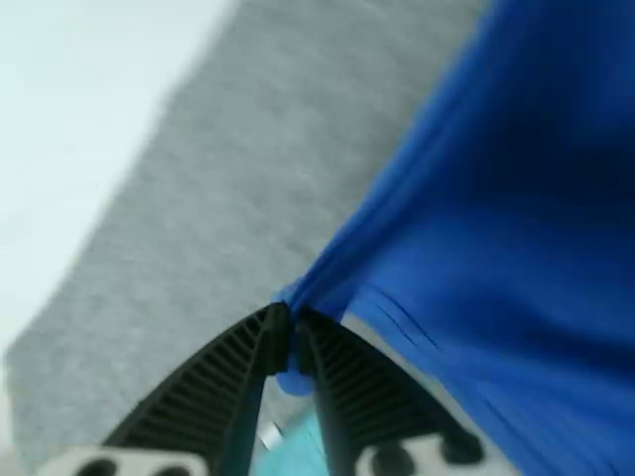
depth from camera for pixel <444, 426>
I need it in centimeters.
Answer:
8.4cm.
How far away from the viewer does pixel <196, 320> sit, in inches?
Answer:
9.5in.
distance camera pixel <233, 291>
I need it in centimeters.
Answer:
23.2cm.
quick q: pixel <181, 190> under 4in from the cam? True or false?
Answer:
False.
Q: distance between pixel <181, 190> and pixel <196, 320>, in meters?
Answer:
0.070m.
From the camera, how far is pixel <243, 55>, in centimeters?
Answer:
22.5cm.
